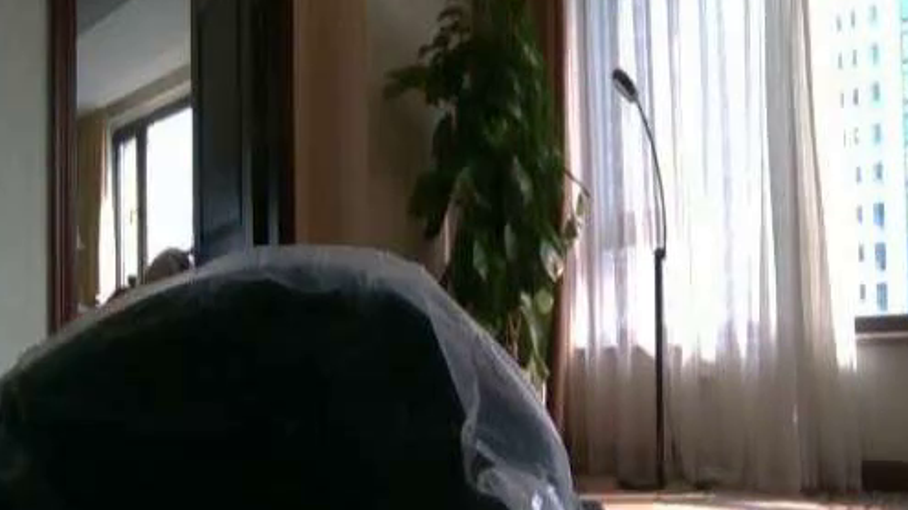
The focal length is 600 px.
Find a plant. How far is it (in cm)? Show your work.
Position in the image: (496, 175)
Edges: (411, 200), (562, 155)
Apparent size = sqrt((562 - 411)^2 + (200 - 155)^2) = 158 px
Physical size: about 63.4 cm
Depth = focal length * physical size / apparent size = 600 * 63.4 / 158 = 240.8 cm
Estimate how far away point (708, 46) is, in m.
2.720
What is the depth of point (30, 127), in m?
1.825
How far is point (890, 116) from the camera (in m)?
2.494
